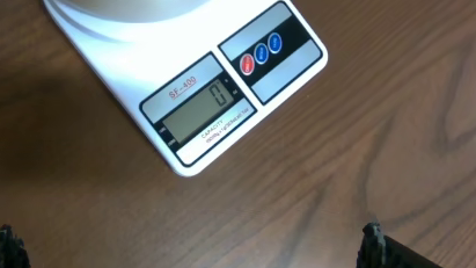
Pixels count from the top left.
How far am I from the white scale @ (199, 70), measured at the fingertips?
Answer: 19 cm.
